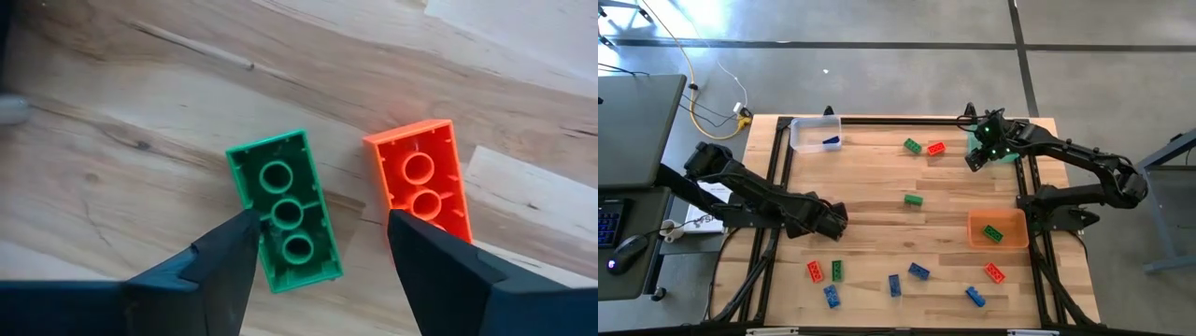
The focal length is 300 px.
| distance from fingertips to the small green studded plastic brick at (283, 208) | 1 inch |
